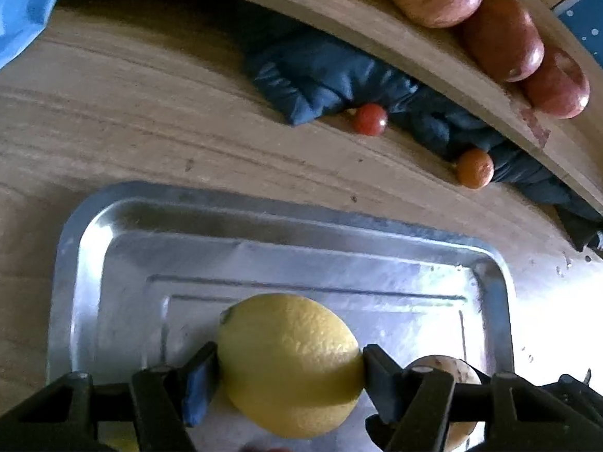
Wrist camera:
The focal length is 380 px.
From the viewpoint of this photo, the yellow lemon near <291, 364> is 123 millimetres away.
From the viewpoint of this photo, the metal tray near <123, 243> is 178 millimetres away.
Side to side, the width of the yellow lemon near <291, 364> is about 52 millimetres.
